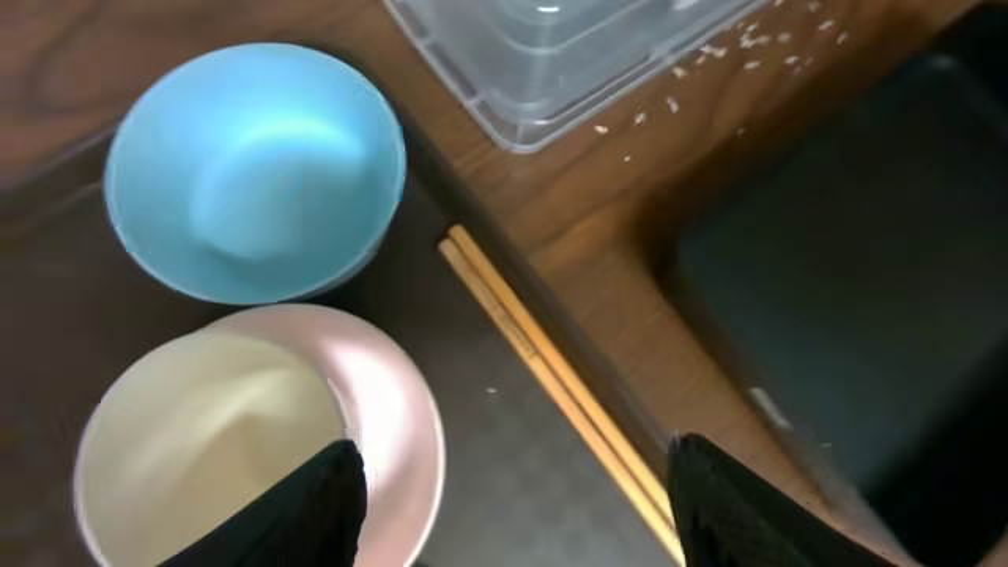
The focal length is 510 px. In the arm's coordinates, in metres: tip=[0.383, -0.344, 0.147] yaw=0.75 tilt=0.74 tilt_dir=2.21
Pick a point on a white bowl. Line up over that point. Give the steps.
White bowl: at (394, 426)
Spot straight below the gripper: (474, 442)
Gap right in the image ≈ -0.031 m
Gap up in the image ≈ 0.007 m
Image right, in the arm's axes = (cos(yaw), sin(yaw)) = (cos(0.75), sin(0.75)) = (0.732, 0.682)
Image up, in the arm's axes = (-sin(yaw), cos(yaw)) = (-0.682, 0.732)
Move = gap right × image right + gap up × image up = -0.031 × (0.732, 0.682) + 0.007 × (-0.682, 0.732) = (-0.027, -0.016) m
Goal = tip + move = (0.383, -0.344) + (-0.027, -0.016) = (0.356, -0.360) m
Distance to move = √((-0.027)² + (-0.016)²) = 0.031 m
Lined up before the move (within 0.02 m)? 0.031 ≥ 0.02, so no
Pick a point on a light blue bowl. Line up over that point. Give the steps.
Light blue bowl: at (252, 166)
Spot straight below the gripper: (474, 442)
Gap right in the image ≈ -0.114 m
Gap up in the image ≈ 0.131 m
Image right, in the arm's axes = (cos(yaw), sin(yaw)) = (cos(0.75), sin(0.75)) = (0.732, 0.682)
Image up, in the arm's axes = (-sin(yaw), cos(yaw)) = (-0.682, 0.732)
Move = gap right × image right + gap up × image up = -0.114 × (0.732, 0.682) + 0.131 × (-0.682, 0.732) = (-0.173, 0.018) m
Goal = tip + move = (0.383, -0.344) + (-0.173, 0.018) = (0.210, -0.326) m
Distance to move = √((-0.173)² + 0.018²) = 0.174 m
Lined up before the move (within 0.02 m)? 0.174 ≥ 0.02, so no
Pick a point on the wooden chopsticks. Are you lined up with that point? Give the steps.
Wooden chopsticks: at (542, 370)
Spot straight below the gripper: (474, 442)
Gap right in the image ≈ 0.031 m
Gap up in the image ≈ 0.033 m
Image right, in the arm's axes = (cos(yaw), sin(yaw)) = (cos(0.75), sin(0.75)) = (0.732, 0.682)
Image up, in the arm's axes = (-sin(yaw), cos(yaw)) = (-0.682, 0.732)
Move = gap right × image right + gap up × image up = 0.031 × (0.732, 0.682) + 0.033 × (-0.682, 0.732) = (0.000, 0.045) m
Goal = tip + move = (0.383, -0.344) + (0.000, 0.045) = (0.383, -0.299) m
Distance to move = √(0.000² + 0.045²) = 0.045 m
Lined up (within 0.02 m)? 0.045 ≥ 0.02, so no
